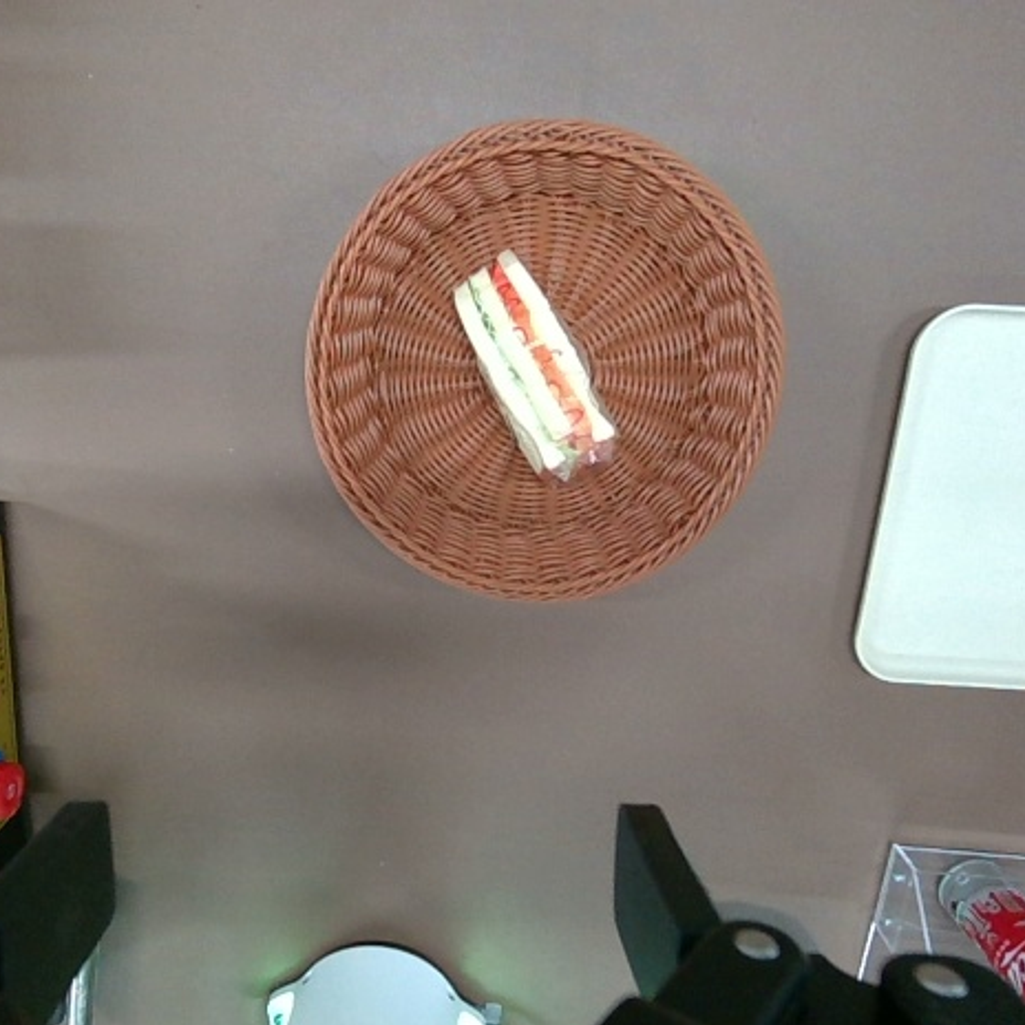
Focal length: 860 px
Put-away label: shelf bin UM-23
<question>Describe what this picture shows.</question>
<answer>A view from above of a grey-brown surface with a wrapped sandwich in a round woven basket, part of a white tray, a clear container holding a red can, and black gripper fingers at the bottom.</answer>
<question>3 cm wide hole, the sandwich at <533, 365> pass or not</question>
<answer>nope</answer>
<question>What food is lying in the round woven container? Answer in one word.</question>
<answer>Sandwich</answer>
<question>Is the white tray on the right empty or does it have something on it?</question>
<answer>The part of the tray in view is empty.</answer>
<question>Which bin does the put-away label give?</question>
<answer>Bin UM-23</answer>
